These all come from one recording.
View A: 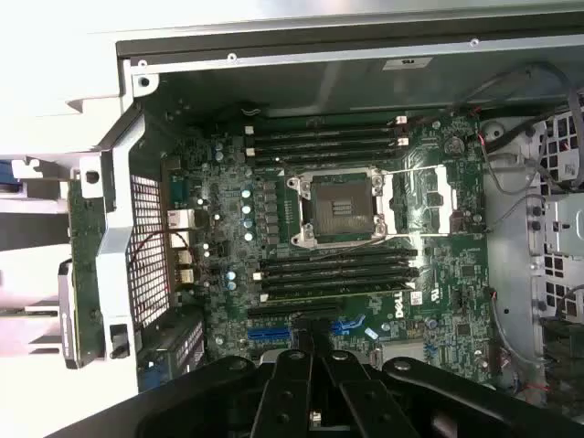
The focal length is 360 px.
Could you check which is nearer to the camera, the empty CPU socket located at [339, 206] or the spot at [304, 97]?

The spot at [304, 97].

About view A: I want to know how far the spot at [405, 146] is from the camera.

~13.6 inches.

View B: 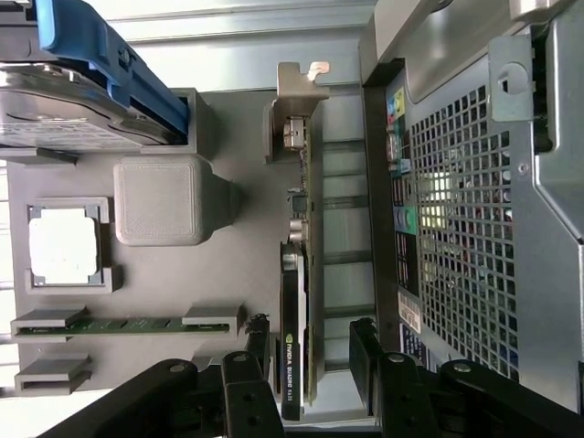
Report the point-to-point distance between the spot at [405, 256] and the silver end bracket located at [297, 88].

~5.5 inches.

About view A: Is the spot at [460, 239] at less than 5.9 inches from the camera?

No.

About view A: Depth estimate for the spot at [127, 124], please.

~8.3 inches.

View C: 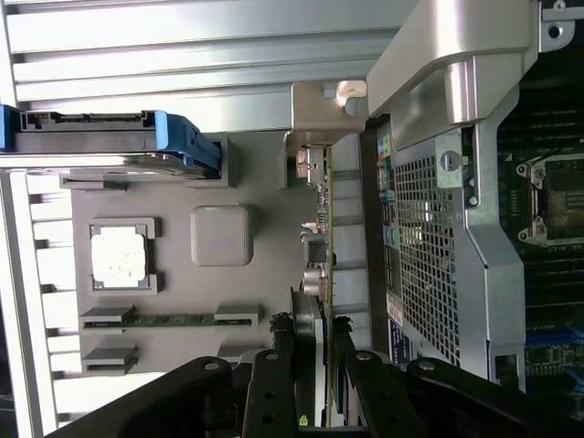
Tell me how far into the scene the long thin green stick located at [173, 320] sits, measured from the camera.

~11.8 inches.

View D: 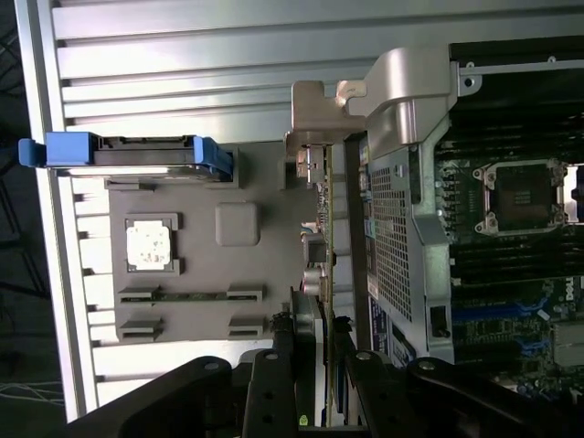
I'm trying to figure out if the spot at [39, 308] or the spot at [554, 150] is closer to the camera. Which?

The spot at [554, 150].

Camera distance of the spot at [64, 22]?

~14.7 inches.

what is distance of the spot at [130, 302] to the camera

~14.0 inches.

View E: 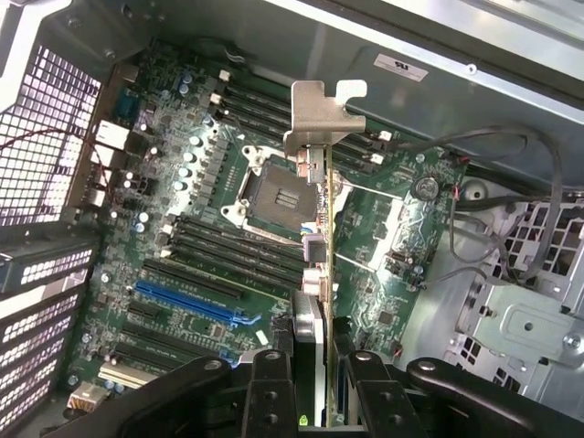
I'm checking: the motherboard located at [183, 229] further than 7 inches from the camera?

Yes.

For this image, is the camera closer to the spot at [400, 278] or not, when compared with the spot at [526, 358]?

No.

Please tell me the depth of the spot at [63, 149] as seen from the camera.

~10.0 inches.

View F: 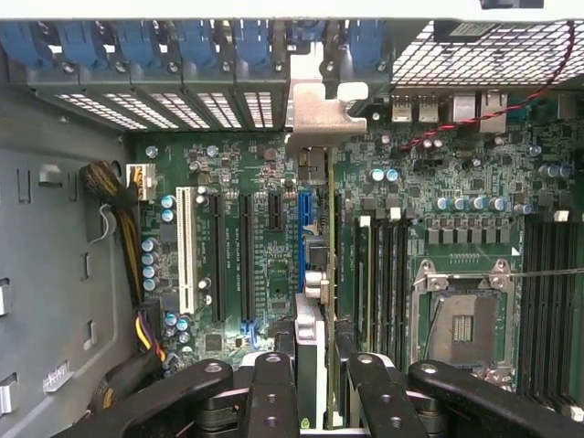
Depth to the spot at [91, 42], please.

~4.9 inches.

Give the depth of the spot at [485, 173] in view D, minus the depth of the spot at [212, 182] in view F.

4.5 inches.

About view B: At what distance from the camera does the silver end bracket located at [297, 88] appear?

~5.1 inches.

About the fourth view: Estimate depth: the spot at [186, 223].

~14.9 inches.

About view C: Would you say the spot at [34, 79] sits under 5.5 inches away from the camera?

No.

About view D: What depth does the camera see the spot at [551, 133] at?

~14.4 inches.

